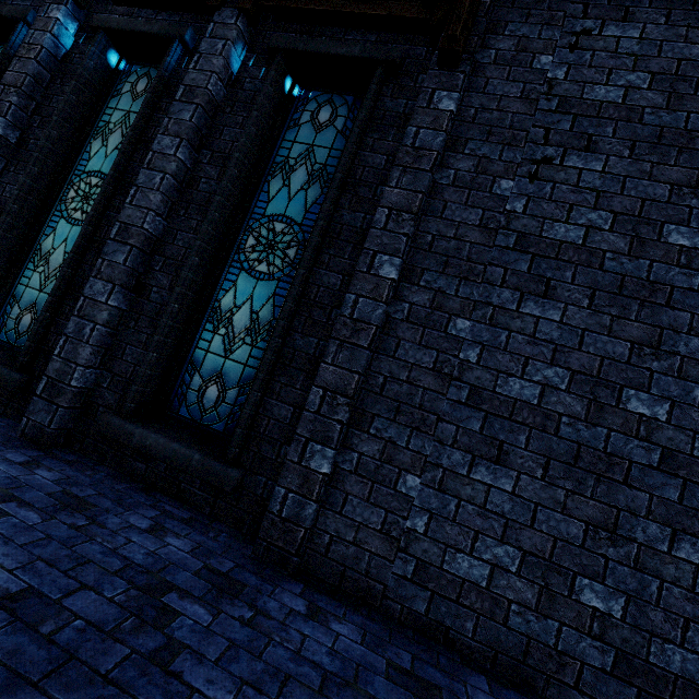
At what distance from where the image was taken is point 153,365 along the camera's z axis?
3.95 m

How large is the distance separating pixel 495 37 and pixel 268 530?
5.60 meters

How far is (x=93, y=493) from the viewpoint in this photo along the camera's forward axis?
3.21m

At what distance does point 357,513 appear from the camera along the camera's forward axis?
3113mm

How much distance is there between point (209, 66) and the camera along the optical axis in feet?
14.4

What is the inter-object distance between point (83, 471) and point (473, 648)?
12.9 feet

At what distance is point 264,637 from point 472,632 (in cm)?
168

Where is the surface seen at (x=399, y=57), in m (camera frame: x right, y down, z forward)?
(0.58, -3.40, 4.07)

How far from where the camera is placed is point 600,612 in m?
2.67

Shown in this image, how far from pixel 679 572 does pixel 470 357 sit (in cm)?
219

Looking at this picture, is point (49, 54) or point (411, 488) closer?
point (411, 488)

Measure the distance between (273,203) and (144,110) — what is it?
7.38 ft

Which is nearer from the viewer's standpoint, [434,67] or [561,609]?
[561,609]

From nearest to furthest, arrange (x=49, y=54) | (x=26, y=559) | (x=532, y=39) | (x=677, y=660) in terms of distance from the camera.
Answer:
(x=26, y=559), (x=677, y=660), (x=532, y=39), (x=49, y=54)

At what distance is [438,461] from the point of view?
3080mm

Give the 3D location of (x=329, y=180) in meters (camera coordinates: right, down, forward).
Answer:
(-0.25, -2.10, 4.35)

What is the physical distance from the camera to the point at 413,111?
3.77 m

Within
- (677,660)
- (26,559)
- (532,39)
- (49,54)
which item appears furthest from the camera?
(49,54)

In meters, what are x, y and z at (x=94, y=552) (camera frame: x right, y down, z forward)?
(-1.78, 1.42, 2.44)

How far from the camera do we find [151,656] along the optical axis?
5.97ft

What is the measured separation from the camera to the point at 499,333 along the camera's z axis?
320cm

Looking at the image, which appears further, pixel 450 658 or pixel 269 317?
pixel 269 317

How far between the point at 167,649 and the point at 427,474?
6.94ft
